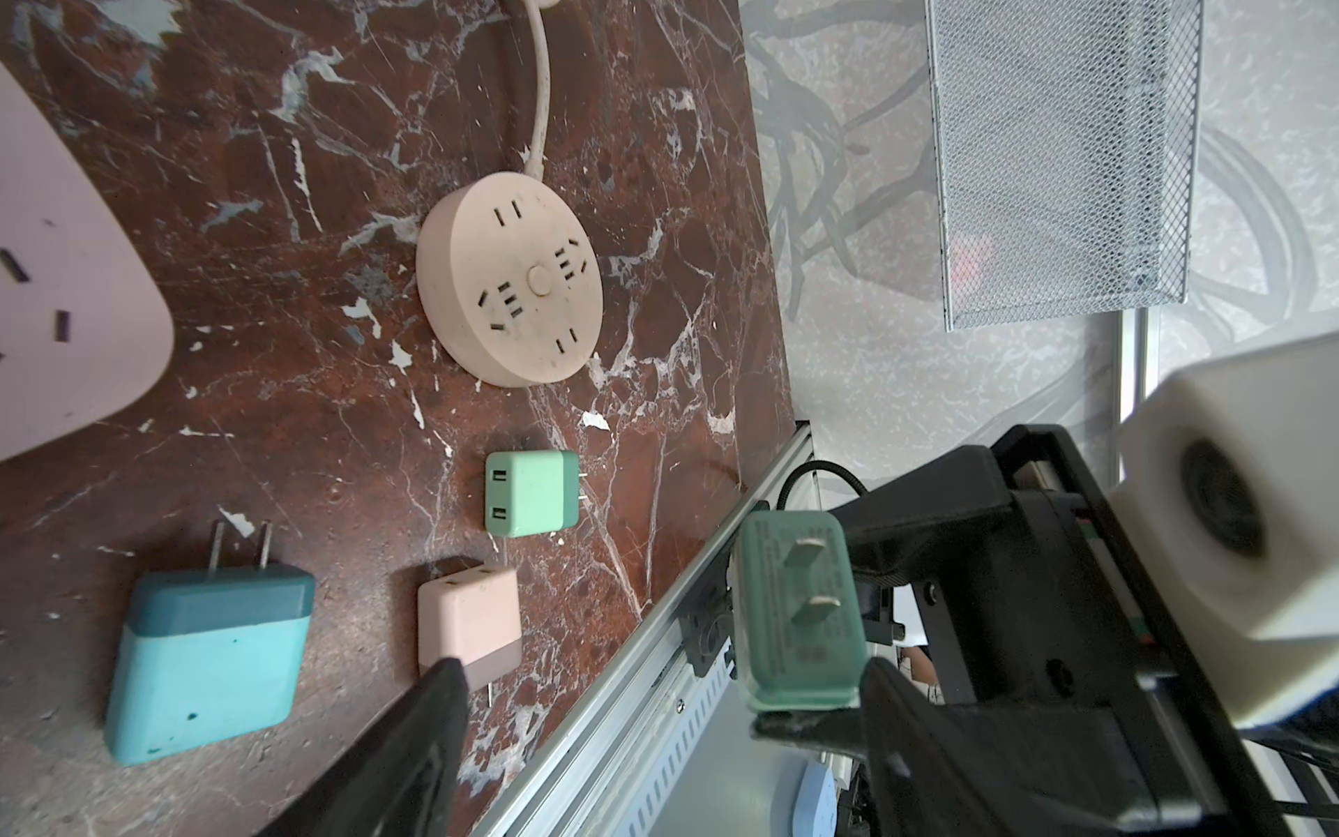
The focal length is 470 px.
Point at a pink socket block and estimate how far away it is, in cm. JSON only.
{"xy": [471, 600], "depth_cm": 21.3}
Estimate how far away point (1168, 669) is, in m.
0.108
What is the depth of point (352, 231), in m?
0.200
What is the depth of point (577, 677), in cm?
30.1
